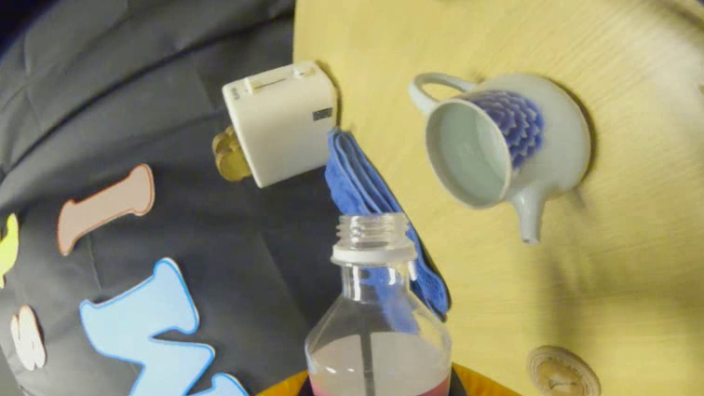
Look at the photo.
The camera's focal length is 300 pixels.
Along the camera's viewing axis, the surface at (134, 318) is 44 centimeters out.
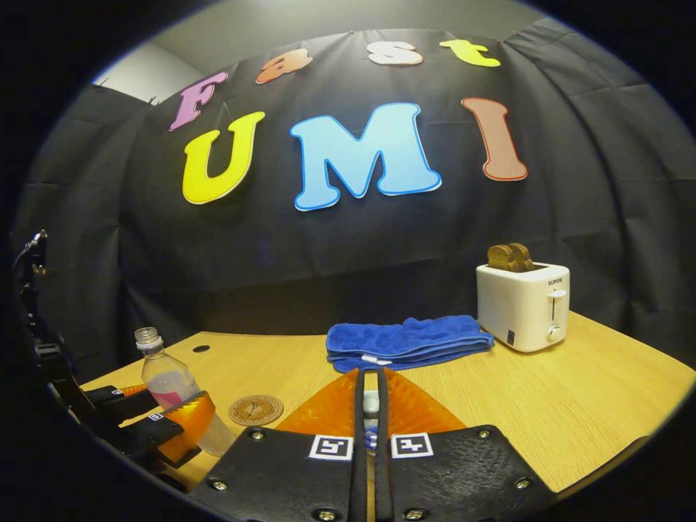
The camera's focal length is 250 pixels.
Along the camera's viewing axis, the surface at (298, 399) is 32 centimeters out.
